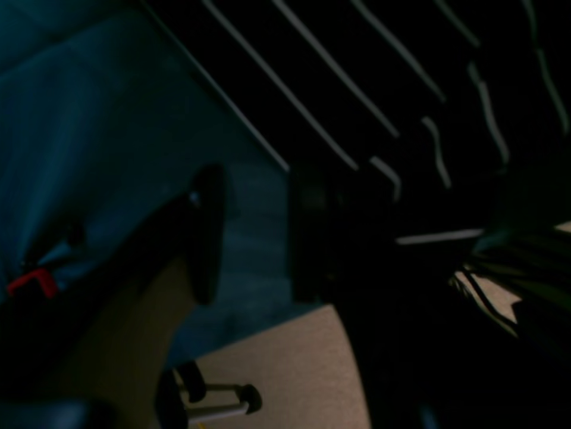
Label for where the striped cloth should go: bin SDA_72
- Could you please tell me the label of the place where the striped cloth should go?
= The striped cloth should go to bin SDA_72.
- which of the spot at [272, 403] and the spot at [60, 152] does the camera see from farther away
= spot at [272, 403]
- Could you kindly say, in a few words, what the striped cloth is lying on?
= A blue fabric-like surface
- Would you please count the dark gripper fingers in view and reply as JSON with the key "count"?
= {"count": 2}
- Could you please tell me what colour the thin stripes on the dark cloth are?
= The thin stripes are white or light grey.
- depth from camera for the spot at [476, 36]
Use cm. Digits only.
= 16.2
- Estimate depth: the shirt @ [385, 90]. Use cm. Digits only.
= 17.0
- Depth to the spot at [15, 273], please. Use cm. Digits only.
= 20.2
